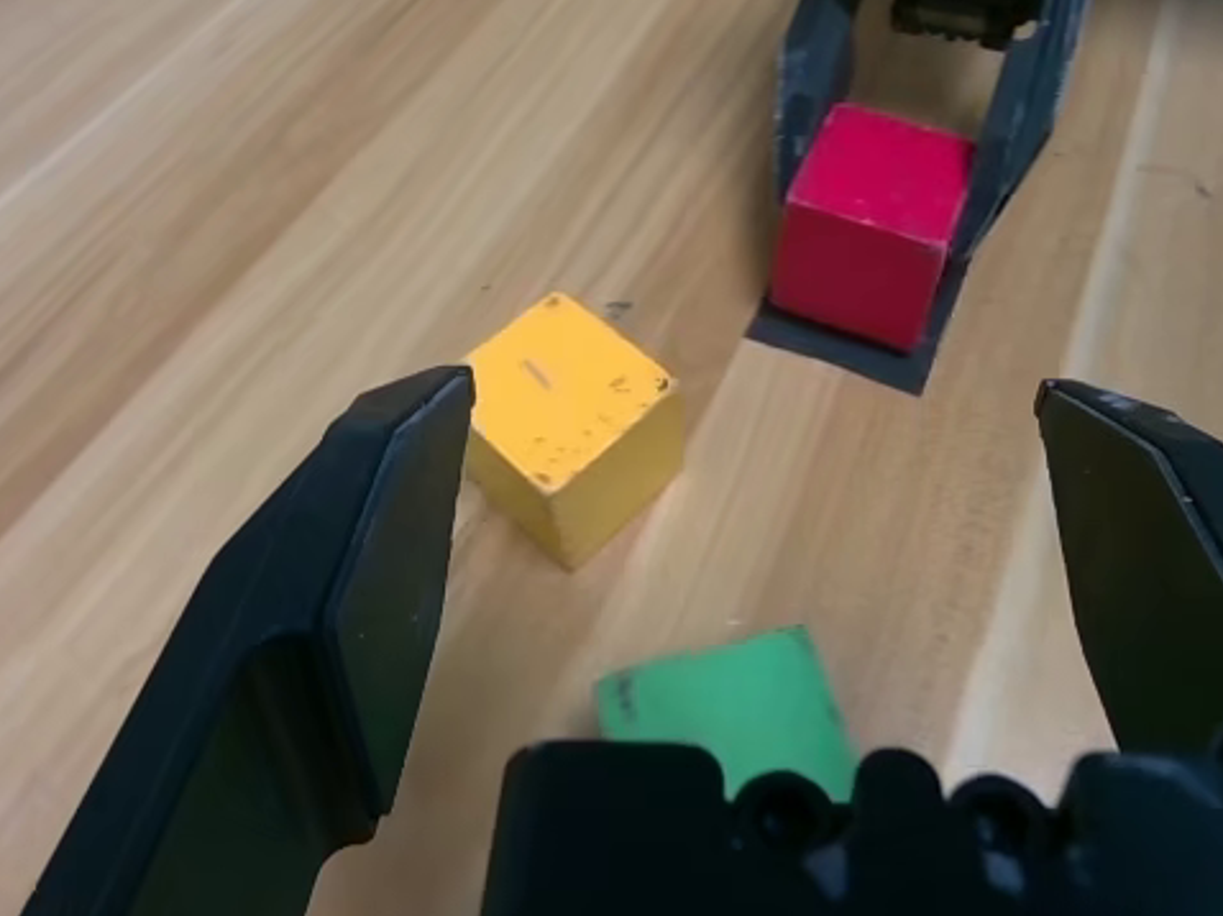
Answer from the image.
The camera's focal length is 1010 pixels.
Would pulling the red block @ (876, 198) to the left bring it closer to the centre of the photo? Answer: Yes.
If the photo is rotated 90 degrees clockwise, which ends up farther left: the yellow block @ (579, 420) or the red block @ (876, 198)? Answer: The yellow block.
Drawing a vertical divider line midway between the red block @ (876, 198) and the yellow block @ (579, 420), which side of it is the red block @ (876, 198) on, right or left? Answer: Right.
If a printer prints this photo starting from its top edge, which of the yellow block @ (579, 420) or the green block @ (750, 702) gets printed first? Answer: The yellow block.
